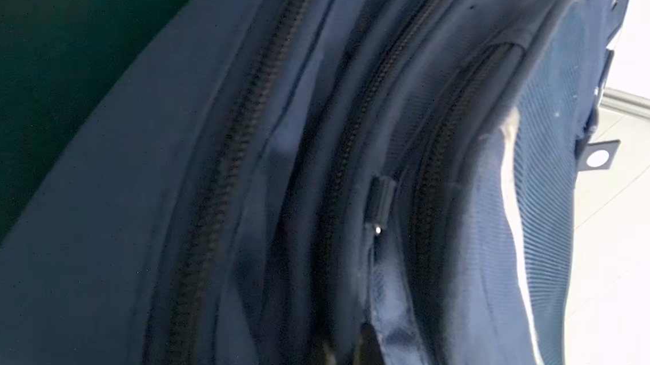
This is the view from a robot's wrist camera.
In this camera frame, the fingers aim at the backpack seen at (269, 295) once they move up.
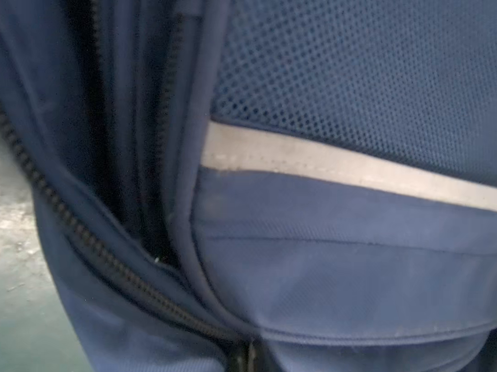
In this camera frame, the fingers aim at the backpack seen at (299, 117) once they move up.
